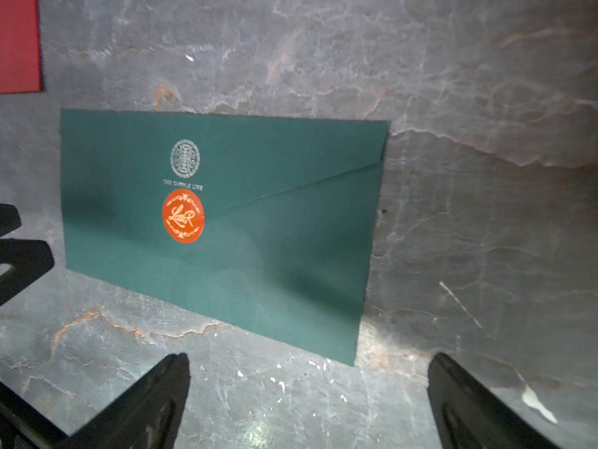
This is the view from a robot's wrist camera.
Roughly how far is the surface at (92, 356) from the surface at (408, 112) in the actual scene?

approximately 26.7cm

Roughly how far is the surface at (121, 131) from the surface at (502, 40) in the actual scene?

approximately 20.5cm

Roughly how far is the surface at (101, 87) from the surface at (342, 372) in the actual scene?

approximately 21.9cm

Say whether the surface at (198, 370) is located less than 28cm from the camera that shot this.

yep

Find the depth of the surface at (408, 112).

approximately 10.7cm

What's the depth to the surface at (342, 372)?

approximately 13.0cm

